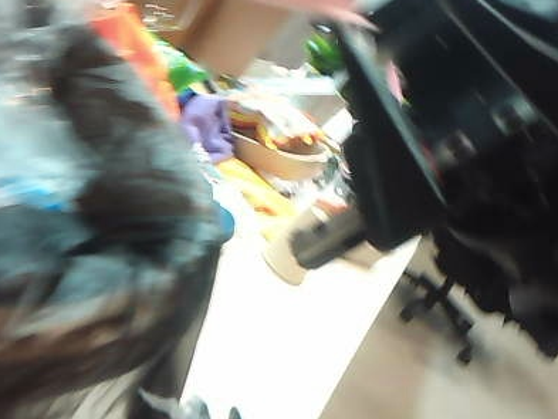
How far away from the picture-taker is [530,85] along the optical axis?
0.598 ft

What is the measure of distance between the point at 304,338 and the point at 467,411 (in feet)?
7.575

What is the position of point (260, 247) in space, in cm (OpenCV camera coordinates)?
(-2.6, 5.4, 92.1)

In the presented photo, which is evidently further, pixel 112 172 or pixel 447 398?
pixel 447 398

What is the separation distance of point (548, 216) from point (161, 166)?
14.2cm

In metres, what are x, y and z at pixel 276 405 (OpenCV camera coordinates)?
(-0.003, 0.191, 0.643)

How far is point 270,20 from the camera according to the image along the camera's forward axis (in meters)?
1.399

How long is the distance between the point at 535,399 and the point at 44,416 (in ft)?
12.138

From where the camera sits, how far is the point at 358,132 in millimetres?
203

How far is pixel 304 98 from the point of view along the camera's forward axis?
4.716 ft

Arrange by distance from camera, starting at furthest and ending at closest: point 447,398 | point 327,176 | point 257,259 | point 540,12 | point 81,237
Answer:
1. point 447,398
2. point 327,176
3. point 257,259
4. point 540,12
5. point 81,237

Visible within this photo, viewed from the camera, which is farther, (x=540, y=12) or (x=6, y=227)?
(x=540, y=12)

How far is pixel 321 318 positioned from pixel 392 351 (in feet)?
6.889

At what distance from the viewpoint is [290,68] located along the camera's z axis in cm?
217.1

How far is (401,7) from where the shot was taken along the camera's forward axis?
27.4cm

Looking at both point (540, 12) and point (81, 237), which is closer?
point (81, 237)

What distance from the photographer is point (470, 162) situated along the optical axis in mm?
227

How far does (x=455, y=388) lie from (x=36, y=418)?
303.8cm

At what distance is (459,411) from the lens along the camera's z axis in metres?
2.792

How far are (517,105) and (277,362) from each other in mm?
533

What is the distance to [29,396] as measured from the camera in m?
0.135

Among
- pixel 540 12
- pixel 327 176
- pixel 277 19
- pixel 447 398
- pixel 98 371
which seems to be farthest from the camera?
pixel 447 398

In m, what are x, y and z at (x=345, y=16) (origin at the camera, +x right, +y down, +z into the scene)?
(0.020, -0.057, 0.187)
